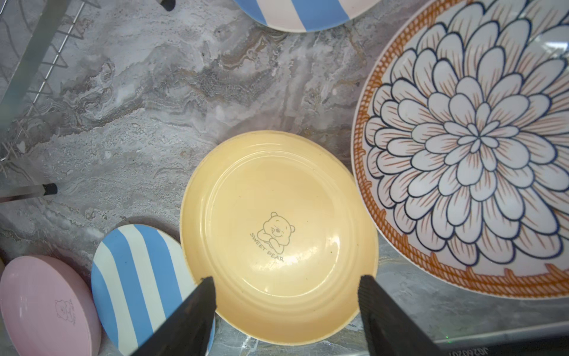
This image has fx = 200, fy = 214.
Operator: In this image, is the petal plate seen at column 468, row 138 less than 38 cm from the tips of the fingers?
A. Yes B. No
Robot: A. Yes
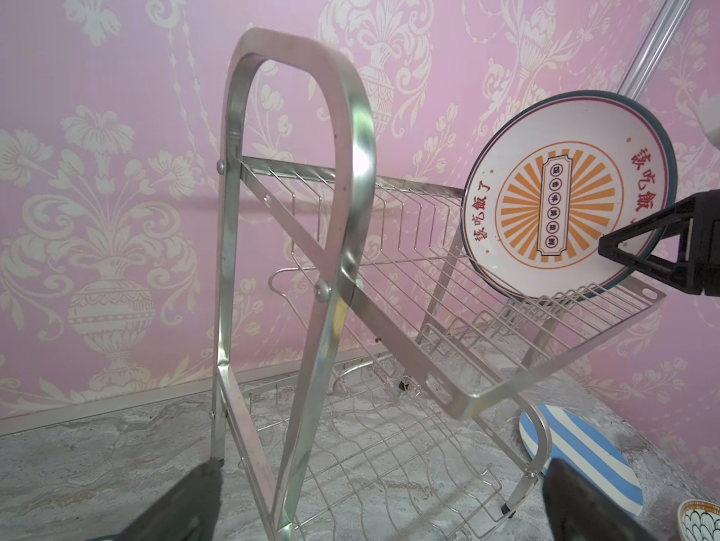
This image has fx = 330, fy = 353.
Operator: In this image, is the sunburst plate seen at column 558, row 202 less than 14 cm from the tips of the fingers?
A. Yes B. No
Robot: B. No
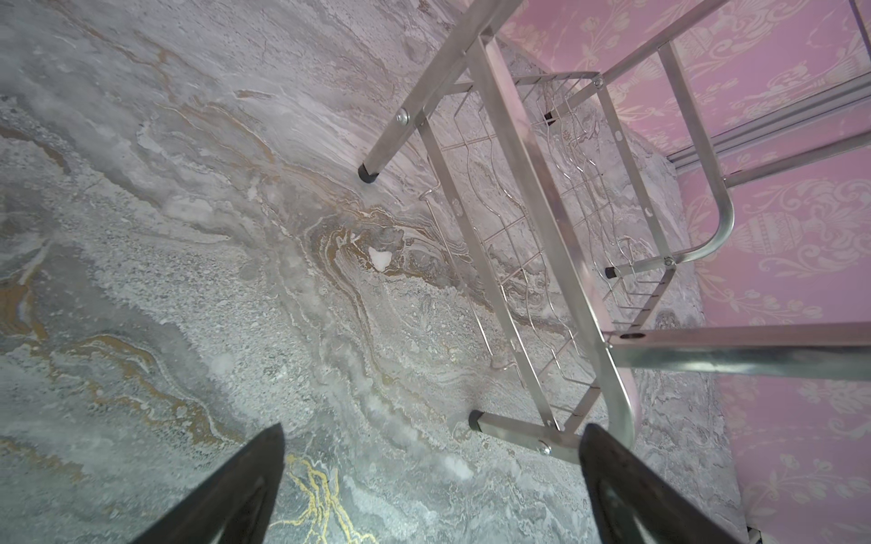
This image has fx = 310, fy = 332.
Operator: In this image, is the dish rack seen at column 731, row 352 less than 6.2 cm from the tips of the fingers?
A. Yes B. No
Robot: B. No
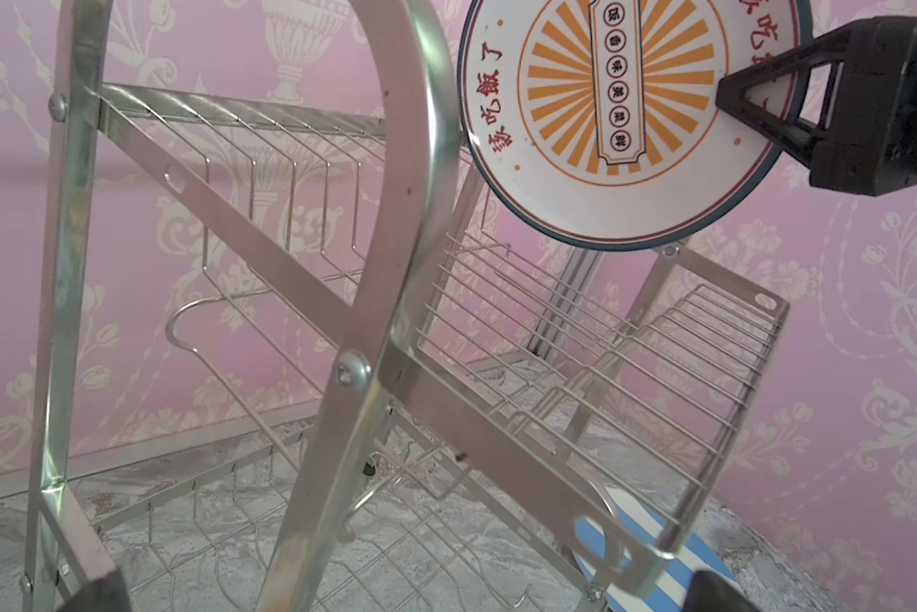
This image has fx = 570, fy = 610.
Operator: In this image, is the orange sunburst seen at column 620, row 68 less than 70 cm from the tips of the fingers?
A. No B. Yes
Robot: B. Yes
